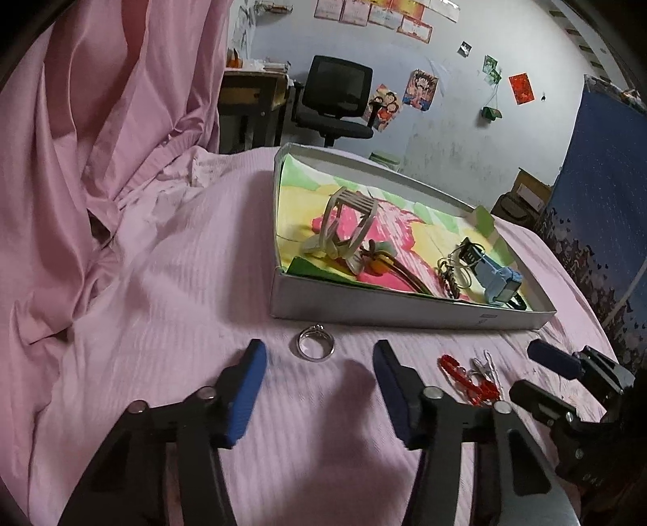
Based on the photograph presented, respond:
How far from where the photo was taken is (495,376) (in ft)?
0.452

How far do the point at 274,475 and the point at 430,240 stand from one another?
27.5 centimetres

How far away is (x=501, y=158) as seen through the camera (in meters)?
1.828

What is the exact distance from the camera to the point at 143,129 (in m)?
0.397

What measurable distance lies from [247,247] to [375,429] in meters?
0.147

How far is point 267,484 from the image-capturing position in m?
0.069

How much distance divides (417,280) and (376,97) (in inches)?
80.78

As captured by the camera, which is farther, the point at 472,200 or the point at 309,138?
the point at 472,200

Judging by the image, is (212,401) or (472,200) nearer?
(212,401)

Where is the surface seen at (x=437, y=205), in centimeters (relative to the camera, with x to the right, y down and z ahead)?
(19.5, -12.6, 36.5)

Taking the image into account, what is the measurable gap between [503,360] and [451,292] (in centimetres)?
7.8

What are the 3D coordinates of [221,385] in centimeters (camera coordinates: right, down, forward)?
(-3.6, 3.8, 8.0)

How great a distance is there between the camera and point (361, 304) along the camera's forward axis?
0.434 ft

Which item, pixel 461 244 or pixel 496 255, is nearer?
pixel 461 244

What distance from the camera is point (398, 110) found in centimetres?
163.0

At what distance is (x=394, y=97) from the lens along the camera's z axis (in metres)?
1.550

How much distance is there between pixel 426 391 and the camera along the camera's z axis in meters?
0.075

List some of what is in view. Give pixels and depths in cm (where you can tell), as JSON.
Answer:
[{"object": "silver ring", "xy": [316, 346]}, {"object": "blue panel", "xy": [606, 202]}, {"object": "black office chair", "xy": [335, 100], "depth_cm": 142.3}, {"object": "grey tray", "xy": [405, 311], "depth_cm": 14.2}, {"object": "desk", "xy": [250, 105], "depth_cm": 70.2}]
